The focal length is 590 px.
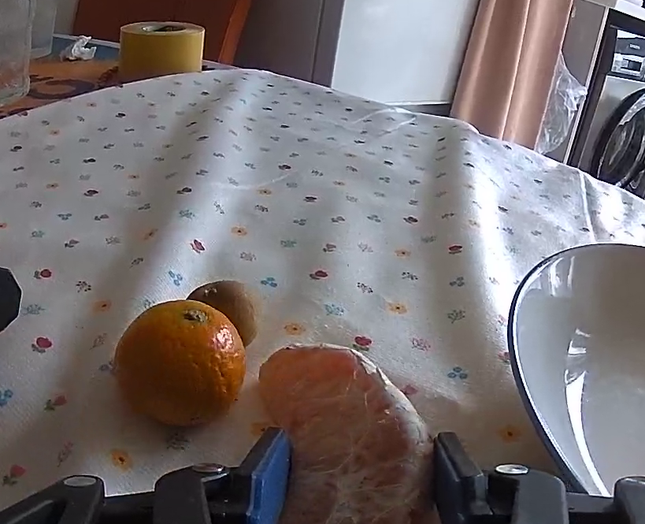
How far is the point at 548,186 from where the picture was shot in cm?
41.1

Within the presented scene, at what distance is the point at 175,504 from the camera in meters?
0.08

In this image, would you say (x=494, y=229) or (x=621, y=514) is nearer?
(x=621, y=514)

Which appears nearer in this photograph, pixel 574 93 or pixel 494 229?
pixel 494 229

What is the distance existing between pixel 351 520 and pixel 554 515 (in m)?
0.05

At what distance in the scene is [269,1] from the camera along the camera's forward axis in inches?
42.08

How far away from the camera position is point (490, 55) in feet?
3.76

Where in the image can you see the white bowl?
(599, 334)

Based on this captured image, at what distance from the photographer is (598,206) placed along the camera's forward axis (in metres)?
0.39

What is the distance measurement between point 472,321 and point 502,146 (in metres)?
0.26

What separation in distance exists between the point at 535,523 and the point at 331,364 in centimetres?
7.9

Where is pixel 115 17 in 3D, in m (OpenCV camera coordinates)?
(-0.444, -0.521, 1.121)

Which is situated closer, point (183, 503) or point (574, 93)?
point (183, 503)

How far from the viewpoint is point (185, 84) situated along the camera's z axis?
471mm

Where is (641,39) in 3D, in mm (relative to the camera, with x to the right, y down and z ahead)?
(922, -674, 1461)

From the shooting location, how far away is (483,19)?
1098 millimetres

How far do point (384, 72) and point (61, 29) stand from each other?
2.410 ft

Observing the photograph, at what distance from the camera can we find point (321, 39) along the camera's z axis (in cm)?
98.5
